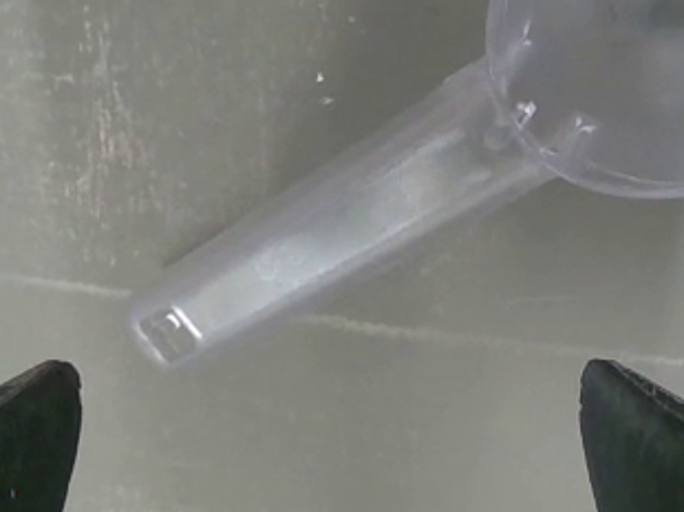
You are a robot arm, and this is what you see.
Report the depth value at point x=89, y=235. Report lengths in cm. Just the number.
22.6
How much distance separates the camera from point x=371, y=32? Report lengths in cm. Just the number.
18.8
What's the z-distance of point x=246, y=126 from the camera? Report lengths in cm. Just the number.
20.4
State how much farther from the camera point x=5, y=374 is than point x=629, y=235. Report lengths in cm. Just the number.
6.1
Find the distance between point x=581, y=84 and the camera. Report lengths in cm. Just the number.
18.2
